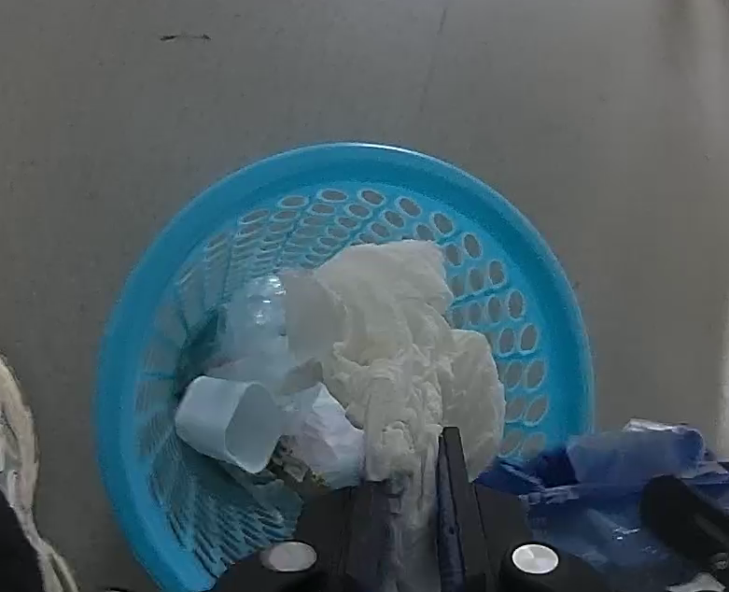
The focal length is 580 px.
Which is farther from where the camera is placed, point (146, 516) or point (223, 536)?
point (223, 536)

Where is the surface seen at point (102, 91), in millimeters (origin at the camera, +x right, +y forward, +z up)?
(-250, 477, 193)

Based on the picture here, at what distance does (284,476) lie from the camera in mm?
440

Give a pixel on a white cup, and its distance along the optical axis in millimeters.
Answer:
[231,423], 419 millimeters

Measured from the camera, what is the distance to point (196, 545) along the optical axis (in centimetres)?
28.0

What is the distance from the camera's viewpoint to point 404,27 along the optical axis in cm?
59.6

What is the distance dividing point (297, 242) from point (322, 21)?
30.6 centimetres

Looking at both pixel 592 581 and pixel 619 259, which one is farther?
pixel 619 259

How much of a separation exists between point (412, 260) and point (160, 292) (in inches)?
5.95

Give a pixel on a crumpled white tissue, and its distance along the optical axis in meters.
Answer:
(403, 330), 0.132 meters

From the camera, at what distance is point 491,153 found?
0.615 metres

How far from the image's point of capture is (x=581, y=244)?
64.6 cm

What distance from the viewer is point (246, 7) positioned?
53.4 centimetres

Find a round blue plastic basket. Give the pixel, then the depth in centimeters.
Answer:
[524, 263], 32.2 centimeters

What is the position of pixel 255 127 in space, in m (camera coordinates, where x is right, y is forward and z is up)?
(-0.106, 0.526, 0.161)

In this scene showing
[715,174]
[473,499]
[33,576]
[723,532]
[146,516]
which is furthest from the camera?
[715,174]

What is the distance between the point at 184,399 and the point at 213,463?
2.37 inches

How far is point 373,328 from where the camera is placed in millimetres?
132

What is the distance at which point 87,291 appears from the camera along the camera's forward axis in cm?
45.8

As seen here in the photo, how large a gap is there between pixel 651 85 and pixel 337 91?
1.627 ft
